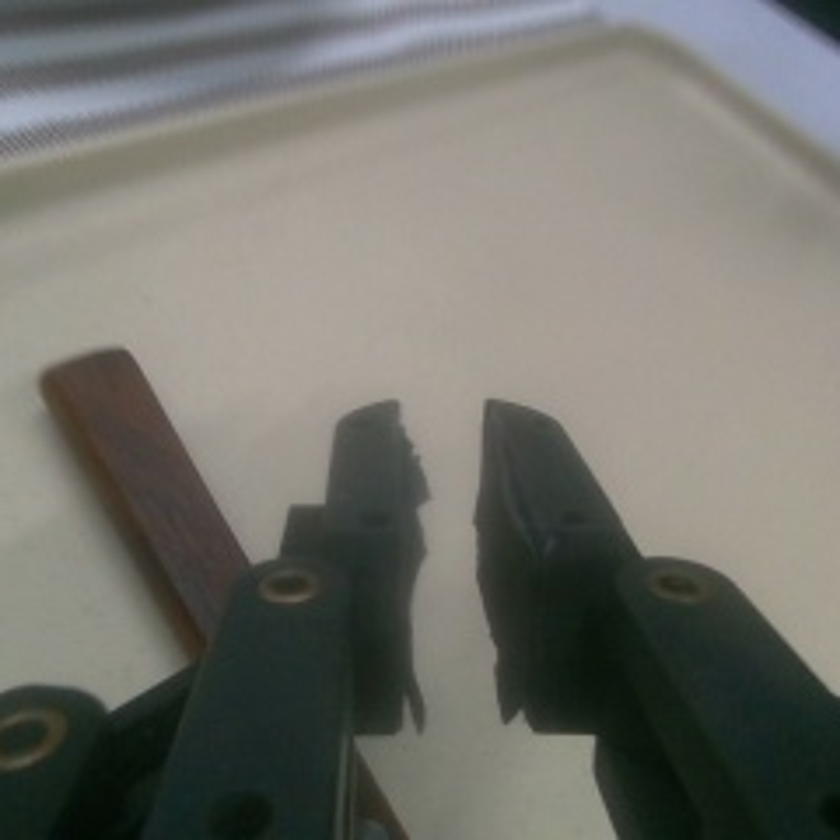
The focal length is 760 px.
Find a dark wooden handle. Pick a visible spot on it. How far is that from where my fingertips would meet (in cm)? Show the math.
Where the fingertips would meet: at (432, 470), depth ~ 11.4 cm
Dark wooden handle: at (134, 463), depth ~ 12.7 cm
Ahead = object depth - fingertip depth = 12.7 - 11.4 = 1.3 cm
Right of the fingertips ~ -4.9 cm
Down from the fingertips ~ 0.0 cm
Straight-line distance = sqrt(ahead**2 + right**2 + down**2) = sqrt(1.3**2 + (-4.9)**2 + 0.0**2) = 5.1 cm
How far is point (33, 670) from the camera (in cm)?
10.9
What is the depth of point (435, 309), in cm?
18.7
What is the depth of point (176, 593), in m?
0.12
